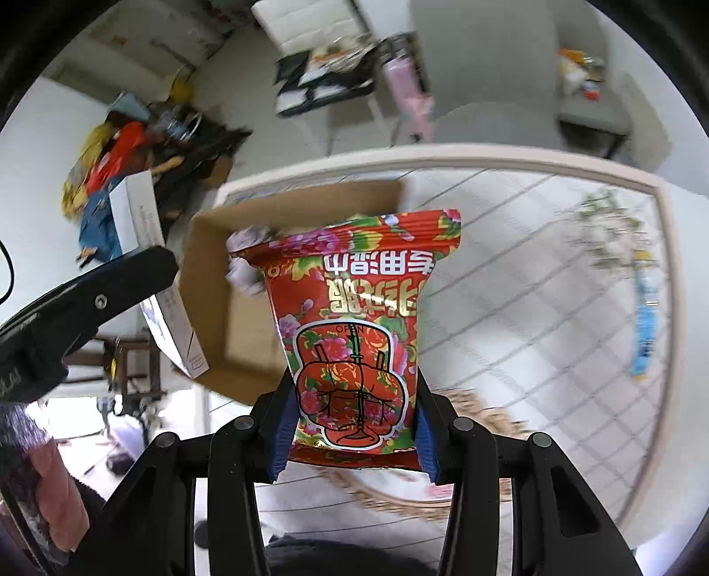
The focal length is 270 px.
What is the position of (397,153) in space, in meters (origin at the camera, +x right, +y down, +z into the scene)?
(0.070, -0.228, 0.376)

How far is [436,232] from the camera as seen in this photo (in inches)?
3.18

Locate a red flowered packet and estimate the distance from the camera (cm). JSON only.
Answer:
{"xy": [359, 337], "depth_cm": 8.9}

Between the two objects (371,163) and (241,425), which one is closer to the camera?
(241,425)

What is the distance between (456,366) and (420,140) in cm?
113.8

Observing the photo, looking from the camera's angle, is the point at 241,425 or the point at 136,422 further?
the point at 136,422

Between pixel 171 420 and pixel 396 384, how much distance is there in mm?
2277

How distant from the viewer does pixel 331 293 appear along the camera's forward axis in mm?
89

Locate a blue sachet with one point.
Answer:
[645, 337]

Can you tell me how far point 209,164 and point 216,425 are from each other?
1.763 m

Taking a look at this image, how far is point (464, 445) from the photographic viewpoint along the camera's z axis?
65 mm

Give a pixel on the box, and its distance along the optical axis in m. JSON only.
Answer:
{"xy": [208, 284], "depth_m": 0.423}

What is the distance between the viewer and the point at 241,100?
5.797ft

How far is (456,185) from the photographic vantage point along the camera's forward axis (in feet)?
1.110

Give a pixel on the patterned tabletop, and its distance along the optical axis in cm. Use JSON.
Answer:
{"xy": [532, 310], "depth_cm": 28.7}

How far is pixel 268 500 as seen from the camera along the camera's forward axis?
1.301 feet

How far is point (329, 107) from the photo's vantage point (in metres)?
1.375

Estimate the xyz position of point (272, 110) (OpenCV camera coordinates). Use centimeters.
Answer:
(-58.1, -138.5, 157.2)

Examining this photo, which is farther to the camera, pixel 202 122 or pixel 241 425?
pixel 202 122

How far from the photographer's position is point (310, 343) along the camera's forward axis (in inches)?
3.69

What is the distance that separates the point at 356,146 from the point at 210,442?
1.468 meters
